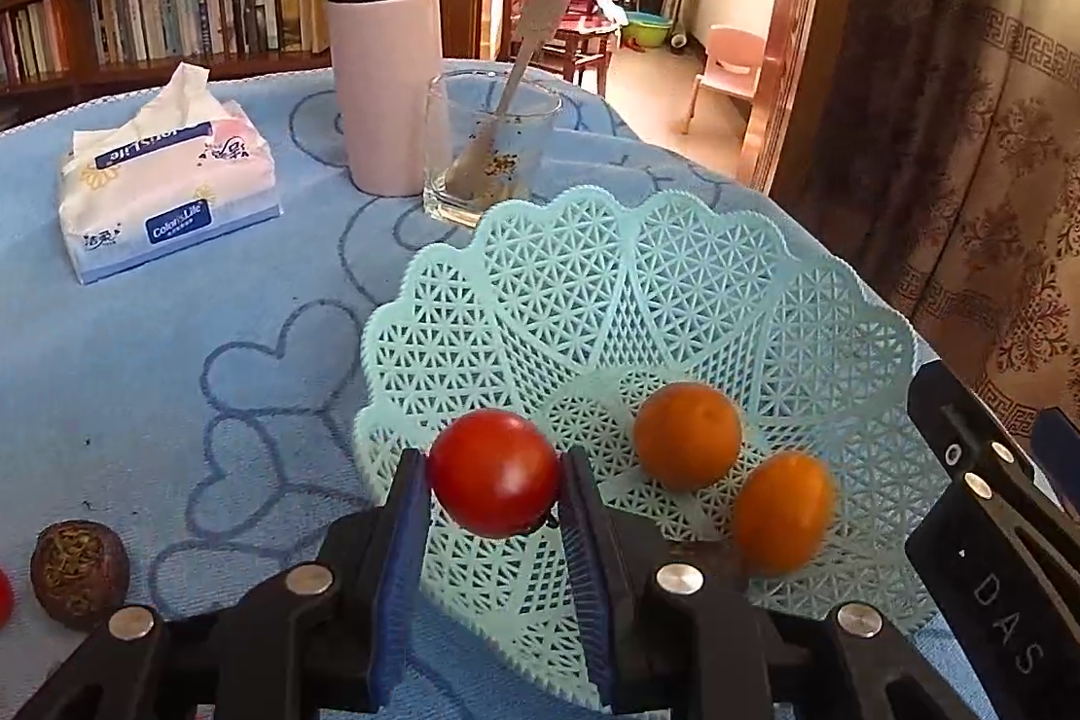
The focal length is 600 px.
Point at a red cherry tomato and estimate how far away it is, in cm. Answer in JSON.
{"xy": [492, 472], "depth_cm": 11.1}
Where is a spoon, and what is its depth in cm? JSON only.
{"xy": [537, 21], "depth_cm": 33.0}
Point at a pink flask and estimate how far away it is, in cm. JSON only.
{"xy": [380, 56], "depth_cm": 29.6}
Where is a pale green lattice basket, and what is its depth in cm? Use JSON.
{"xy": [597, 295], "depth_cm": 26.0}
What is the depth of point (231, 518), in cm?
18.9
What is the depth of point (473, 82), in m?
0.337
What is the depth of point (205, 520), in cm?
18.7
